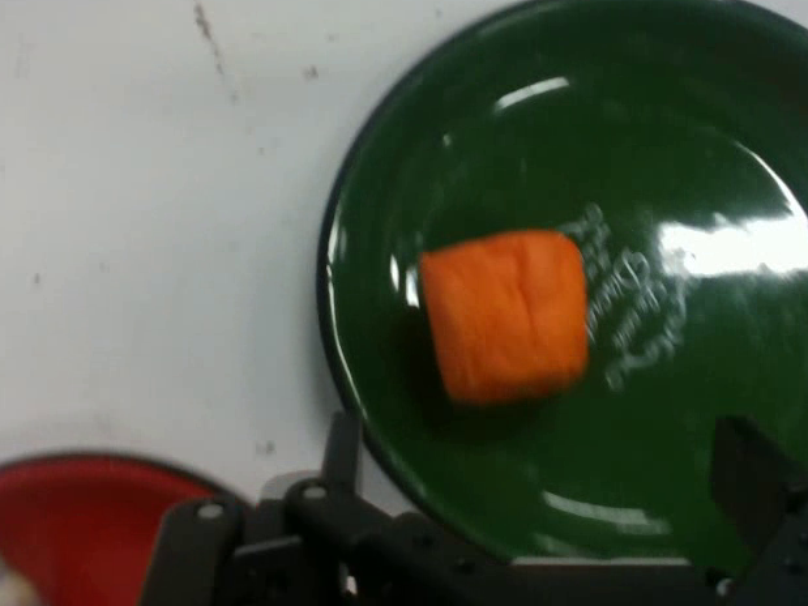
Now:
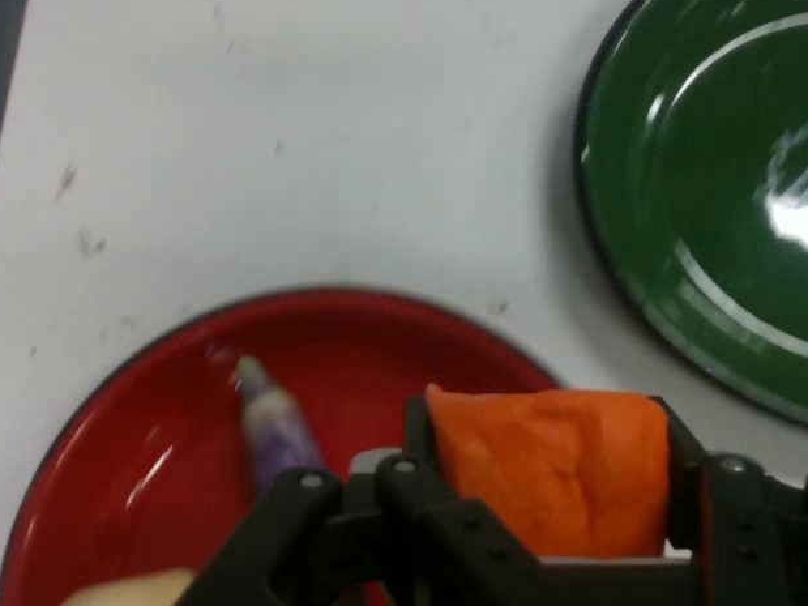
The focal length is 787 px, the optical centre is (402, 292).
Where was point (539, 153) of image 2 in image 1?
[305, 276]
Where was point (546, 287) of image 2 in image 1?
[314, 423]
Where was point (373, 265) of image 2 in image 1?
[136, 410]
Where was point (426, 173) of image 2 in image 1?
[190, 304]
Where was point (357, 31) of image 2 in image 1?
[117, 154]
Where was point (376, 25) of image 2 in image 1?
[137, 146]
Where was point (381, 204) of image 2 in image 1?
[144, 341]
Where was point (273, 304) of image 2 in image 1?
[3, 478]
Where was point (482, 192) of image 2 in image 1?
[248, 322]
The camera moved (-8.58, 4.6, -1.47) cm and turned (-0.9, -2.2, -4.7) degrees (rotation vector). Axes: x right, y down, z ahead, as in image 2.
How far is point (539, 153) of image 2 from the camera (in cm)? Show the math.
Match in image 1: (305, 276)
Lens distortion: small
Corrected for the turn = (305, 276) rotated by (0.9, 2.2, 4.7) degrees = (338, 257)
Disparity in x = 338 − 539 = -201 px
Pixels from centre = 338 − 402 = -64 px
Depth = (focal length × move right − pixels from centre × move ahead) ÷ disparity = (787 × (-8.58) − (-64) × (-1.47)) ÷ (-201) = (-6752.46 − 94.08) ÷ (-201) = -6846.54 ÷ (-201) = 34.1 cm
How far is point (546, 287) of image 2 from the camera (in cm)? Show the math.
Match in image 1: (314, 423)
Lens distortion: small
Corrected for the turn = (314, 423) rotated by (0.9, 2.2, 4.7) degrees = (335, 404)
Disparity in x = 335 − 546 = -211 px
Pixels from centre = 335 − 402 = -67 px
Depth = (focal length × move right − pixels from centre × move ahead) ÷ disparity = (787 × (-8.58) − (-67) × (-1.47)) ÷ (-211) = (-6752.46 − 98.49) ÷ (-211) = -6850.95 ÷ (-211) = 32.5 cm
